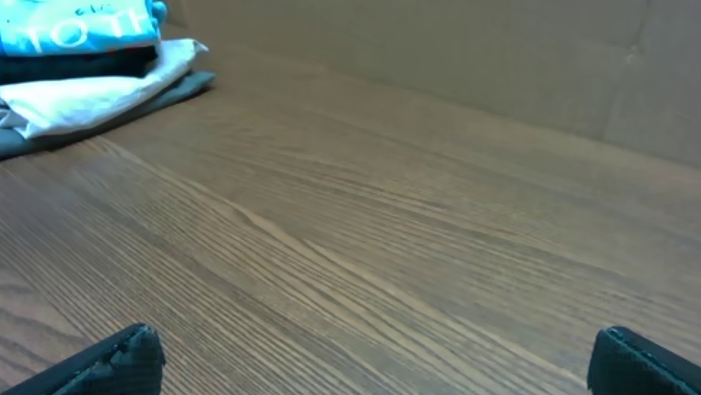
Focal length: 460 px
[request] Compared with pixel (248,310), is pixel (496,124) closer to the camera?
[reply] No.
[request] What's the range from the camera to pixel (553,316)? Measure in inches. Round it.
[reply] Roughly 13 in.
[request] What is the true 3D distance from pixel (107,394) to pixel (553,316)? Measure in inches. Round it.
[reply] Roughly 12 in.
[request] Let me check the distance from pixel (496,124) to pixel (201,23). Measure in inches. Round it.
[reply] Roughly 25 in.
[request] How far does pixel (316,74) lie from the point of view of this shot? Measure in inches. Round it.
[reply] Roughly 30 in.
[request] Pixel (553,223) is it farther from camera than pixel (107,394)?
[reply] Yes.
